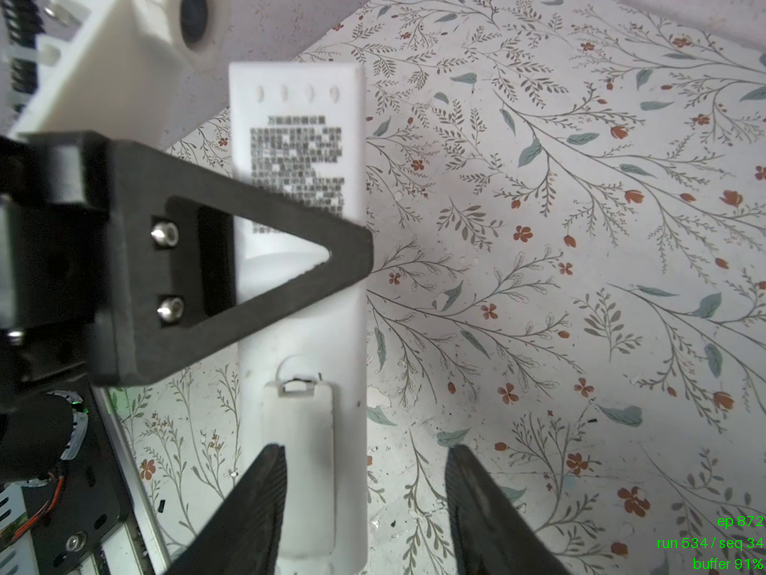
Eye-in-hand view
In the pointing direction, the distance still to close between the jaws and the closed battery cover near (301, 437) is 16 millimetres.
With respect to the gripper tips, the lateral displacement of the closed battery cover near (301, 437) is 22 millimetres to the left.
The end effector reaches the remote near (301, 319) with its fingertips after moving 22 millimetres to the left, 24 millimetres up and 35 millimetres forward.
